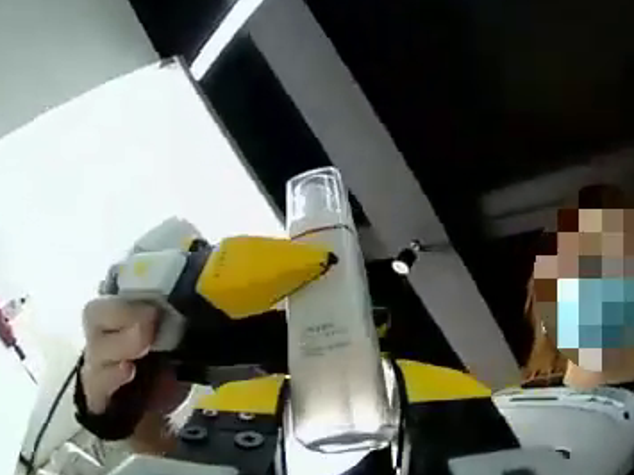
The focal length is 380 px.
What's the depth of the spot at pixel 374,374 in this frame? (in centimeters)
9.9cm.
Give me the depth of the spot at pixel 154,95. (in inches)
98.4in.
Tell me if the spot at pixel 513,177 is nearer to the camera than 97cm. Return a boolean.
False
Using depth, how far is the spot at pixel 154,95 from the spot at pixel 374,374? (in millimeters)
2911mm.
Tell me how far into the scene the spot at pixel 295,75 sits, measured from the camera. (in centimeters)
217.1cm.
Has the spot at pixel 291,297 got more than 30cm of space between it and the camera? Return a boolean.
False
